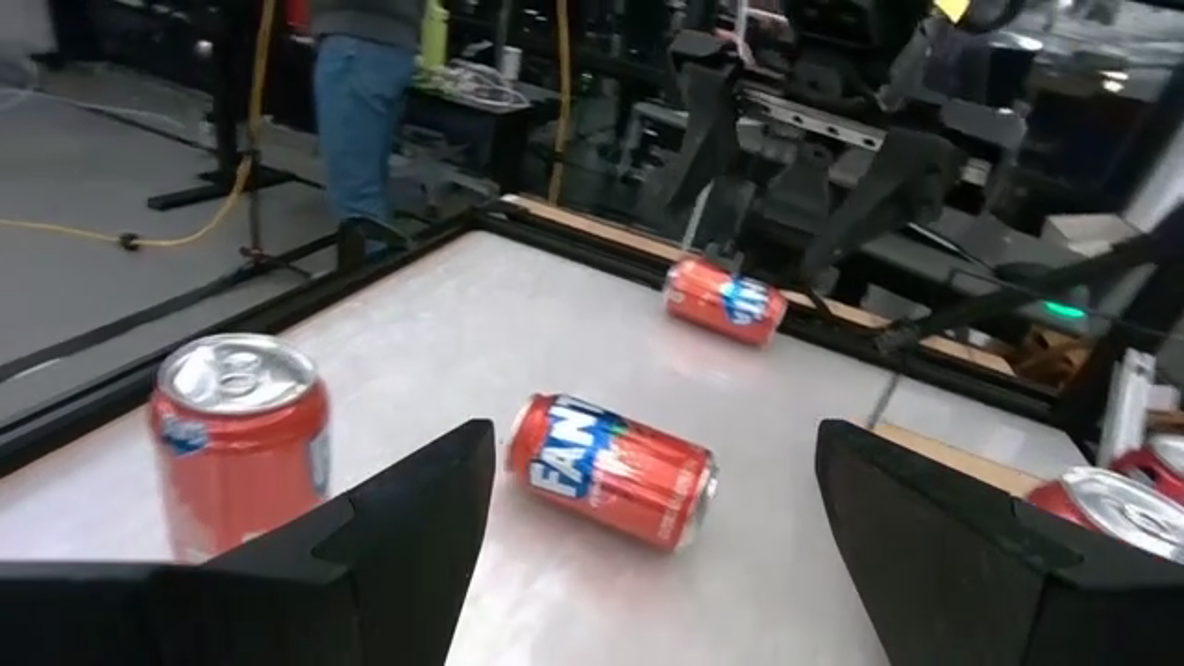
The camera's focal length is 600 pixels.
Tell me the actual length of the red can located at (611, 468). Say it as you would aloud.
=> Thirteen centimetres.
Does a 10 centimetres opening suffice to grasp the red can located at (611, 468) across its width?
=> Yes.
